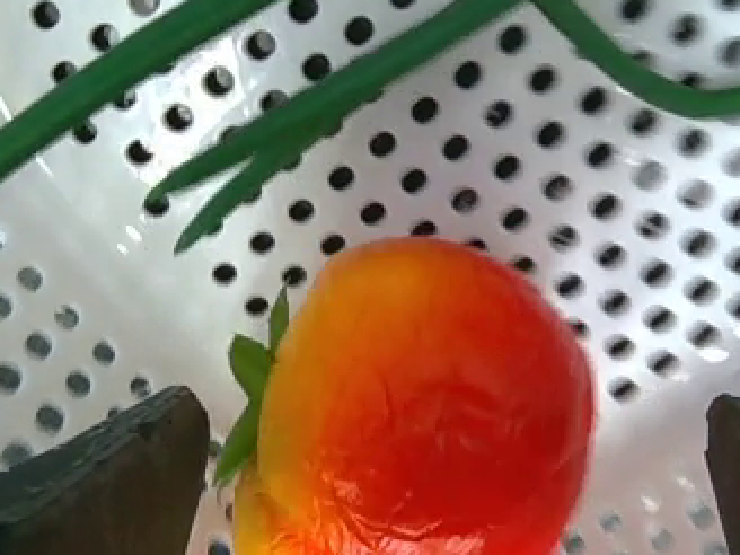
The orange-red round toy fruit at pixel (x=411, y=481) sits 1.4cm from the gripper's fingertips.
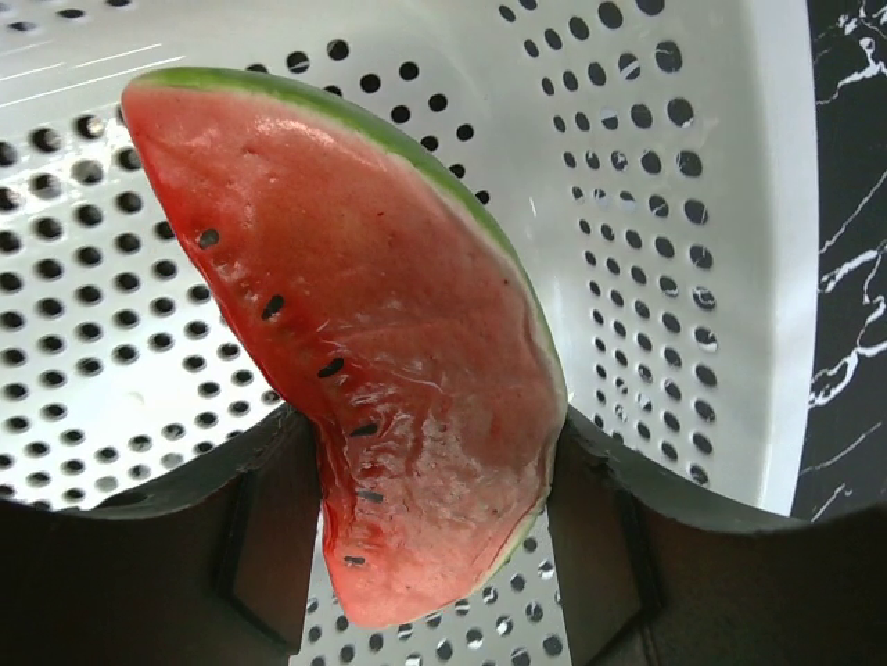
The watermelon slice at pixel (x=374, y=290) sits 5.7cm from the gripper's fingertips.
